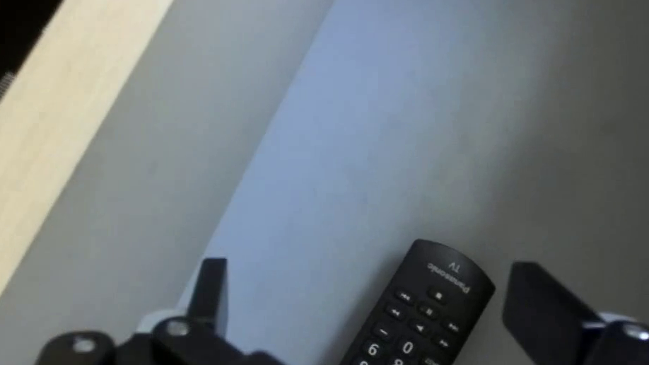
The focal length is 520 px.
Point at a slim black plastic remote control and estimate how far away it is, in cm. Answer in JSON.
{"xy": [413, 332], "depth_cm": 26.8}
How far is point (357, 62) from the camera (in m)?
0.328
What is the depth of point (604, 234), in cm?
30.4
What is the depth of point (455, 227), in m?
0.308
